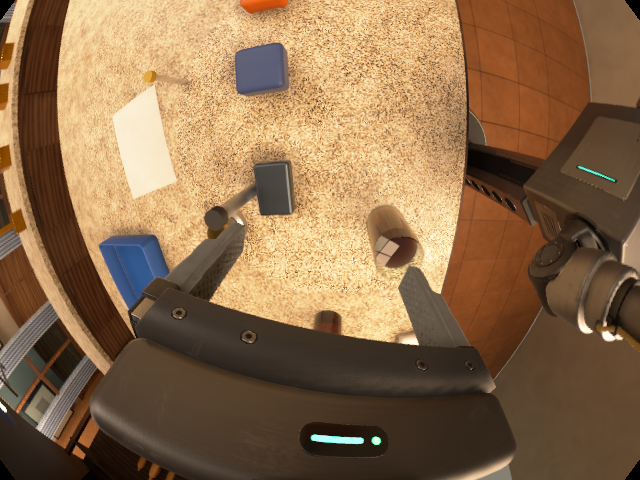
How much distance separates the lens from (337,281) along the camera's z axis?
648 millimetres

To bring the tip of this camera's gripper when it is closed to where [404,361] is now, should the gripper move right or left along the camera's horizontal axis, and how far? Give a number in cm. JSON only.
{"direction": "right", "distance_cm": 2.0}

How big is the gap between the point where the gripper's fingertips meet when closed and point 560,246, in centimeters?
36.5

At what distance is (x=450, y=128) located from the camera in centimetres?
43.7

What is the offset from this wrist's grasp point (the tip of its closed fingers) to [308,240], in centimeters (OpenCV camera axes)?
(-3.4, -1.1, 44.7)

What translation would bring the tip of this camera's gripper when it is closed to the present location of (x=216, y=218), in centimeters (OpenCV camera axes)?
(-16.5, -4.6, 18.5)

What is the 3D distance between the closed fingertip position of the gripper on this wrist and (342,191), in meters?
0.40

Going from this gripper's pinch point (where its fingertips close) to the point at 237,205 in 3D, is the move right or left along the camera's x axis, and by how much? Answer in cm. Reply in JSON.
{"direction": "left", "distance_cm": 15.2}

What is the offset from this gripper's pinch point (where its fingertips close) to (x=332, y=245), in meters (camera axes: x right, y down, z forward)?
(0.028, 0.002, 0.447)

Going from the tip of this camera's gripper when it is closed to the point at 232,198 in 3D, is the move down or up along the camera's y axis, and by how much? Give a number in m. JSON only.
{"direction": "up", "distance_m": 0.088}

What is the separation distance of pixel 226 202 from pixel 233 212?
2.2 cm

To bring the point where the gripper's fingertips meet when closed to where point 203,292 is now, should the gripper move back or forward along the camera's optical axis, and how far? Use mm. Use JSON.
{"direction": "back", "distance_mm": 59}

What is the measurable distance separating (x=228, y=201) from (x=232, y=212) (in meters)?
0.02

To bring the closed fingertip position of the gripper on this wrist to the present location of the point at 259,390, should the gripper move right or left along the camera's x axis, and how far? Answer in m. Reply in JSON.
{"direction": "left", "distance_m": 0.017}

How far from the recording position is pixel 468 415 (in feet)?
0.14

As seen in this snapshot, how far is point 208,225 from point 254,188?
0.17m

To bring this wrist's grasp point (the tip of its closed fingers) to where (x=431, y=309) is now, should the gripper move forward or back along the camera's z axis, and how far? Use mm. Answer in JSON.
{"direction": "back", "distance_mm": 42}

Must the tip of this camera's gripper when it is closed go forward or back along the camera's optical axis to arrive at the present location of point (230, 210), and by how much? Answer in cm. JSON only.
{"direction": "forward", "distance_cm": 21.9}

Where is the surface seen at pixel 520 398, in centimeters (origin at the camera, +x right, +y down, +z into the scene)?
(263.3, 208.1, 173.7)

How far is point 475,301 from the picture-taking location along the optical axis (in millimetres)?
1795
